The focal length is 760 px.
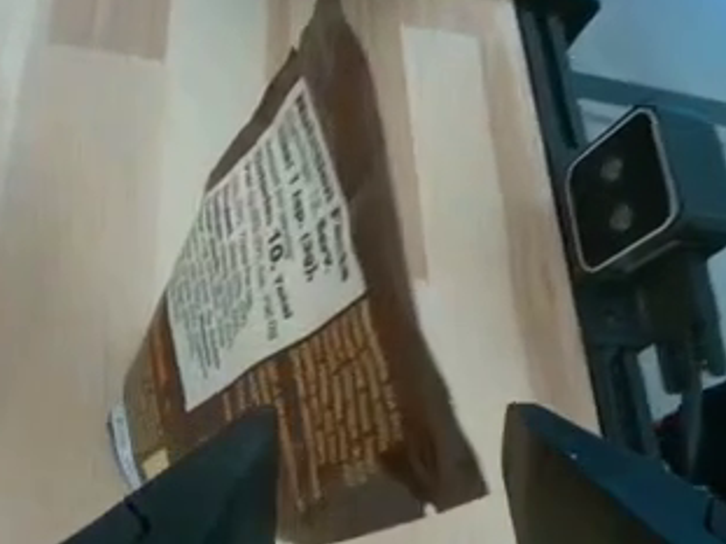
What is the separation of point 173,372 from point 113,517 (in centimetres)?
9.3

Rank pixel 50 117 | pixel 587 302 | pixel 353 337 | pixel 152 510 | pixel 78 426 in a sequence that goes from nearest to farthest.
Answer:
pixel 152 510
pixel 353 337
pixel 78 426
pixel 50 117
pixel 587 302

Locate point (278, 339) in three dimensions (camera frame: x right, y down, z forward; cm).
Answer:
(-1.5, 1.2, 13.1)

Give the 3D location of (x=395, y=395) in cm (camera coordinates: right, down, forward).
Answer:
(0.4, 1.8, 10.6)

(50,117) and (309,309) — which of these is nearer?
(309,309)

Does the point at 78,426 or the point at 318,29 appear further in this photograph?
the point at 78,426

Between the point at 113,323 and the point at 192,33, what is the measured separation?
11.2cm

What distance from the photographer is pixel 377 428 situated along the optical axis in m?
0.109

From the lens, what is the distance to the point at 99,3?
25.8 cm

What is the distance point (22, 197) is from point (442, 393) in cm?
16.3

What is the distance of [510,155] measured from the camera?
0.287 metres

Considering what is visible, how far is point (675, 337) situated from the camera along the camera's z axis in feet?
0.771

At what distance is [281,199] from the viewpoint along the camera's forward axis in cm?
13.4

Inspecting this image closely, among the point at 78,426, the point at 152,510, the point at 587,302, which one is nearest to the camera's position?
the point at 152,510

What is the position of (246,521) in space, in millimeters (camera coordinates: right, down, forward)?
(-12, 27, 79)

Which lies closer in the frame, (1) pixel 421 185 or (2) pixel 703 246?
(2) pixel 703 246

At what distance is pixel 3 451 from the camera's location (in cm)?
18.4

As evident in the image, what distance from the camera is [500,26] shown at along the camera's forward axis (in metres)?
0.318

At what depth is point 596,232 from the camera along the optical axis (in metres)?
0.256

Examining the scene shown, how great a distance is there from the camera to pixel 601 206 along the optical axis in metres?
0.255

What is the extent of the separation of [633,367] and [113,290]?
17.1cm

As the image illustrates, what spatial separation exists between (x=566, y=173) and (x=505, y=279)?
54 millimetres

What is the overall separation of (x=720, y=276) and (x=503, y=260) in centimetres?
130.4
